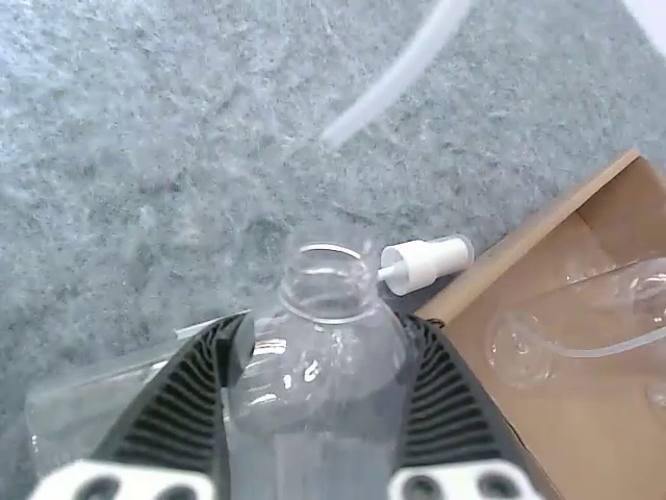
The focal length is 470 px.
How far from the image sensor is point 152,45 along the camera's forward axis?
225 millimetres

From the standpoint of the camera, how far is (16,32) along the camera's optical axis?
0.208 meters

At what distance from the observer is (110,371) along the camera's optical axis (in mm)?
178

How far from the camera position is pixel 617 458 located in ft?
0.792

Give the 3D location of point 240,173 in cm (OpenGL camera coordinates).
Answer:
(-4.7, 3.6, -21.8)

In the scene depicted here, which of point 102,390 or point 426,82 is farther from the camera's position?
point 426,82

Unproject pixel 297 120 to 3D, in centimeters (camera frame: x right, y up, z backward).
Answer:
(-2.2, 6.6, -23.6)

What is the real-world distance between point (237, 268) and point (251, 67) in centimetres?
10.6

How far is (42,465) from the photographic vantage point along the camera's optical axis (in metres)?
0.163

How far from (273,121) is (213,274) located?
0.272 ft

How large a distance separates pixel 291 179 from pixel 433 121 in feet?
0.306

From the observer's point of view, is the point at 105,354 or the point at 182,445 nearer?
the point at 182,445

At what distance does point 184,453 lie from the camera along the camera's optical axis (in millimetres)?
84

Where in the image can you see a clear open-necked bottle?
(323,354)

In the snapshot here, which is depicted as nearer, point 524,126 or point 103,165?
point 103,165

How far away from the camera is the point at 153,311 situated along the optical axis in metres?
0.189

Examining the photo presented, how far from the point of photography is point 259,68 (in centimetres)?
23.9

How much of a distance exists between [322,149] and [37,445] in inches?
6.65
